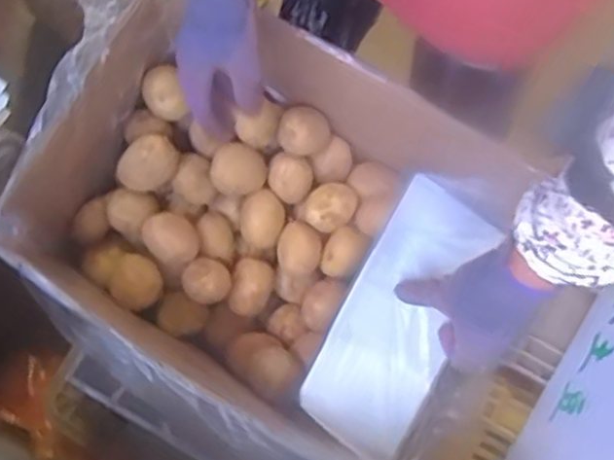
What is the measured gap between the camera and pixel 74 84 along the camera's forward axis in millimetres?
589

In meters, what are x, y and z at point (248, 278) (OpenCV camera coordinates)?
(-0.058, 0.048, 0.712)

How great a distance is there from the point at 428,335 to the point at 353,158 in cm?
19.6

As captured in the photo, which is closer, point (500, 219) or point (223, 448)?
point (500, 219)

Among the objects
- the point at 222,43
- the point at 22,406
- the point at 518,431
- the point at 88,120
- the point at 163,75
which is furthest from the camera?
the point at 22,406

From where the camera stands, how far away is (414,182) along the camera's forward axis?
0.665 meters

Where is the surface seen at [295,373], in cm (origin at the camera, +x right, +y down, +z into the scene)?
(-1.2, 13.3, 67.2)

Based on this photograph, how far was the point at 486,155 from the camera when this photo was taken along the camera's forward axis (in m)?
0.667

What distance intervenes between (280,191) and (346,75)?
0.138 metres

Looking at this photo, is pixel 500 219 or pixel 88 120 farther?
pixel 500 219

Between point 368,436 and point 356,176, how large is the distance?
25.0 centimetres

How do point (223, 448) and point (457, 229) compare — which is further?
point (223, 448)

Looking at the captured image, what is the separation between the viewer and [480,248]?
695mm

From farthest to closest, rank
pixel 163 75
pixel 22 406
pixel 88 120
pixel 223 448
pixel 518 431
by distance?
pixel 22 406 → pixel 223 448 → pixel 518 431 → pixel 163 75 → pixel 88 120

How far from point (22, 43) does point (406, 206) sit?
0.979 metres

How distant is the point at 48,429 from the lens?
3.352ft

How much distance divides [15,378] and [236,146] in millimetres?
621

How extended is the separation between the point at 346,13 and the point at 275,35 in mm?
377

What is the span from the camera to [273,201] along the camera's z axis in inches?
28.44

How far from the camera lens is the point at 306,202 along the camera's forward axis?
71.9cm

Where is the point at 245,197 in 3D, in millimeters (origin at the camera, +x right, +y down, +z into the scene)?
(-64, -33, 736)

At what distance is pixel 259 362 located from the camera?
0.679 meters

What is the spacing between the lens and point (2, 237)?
1.903 ft
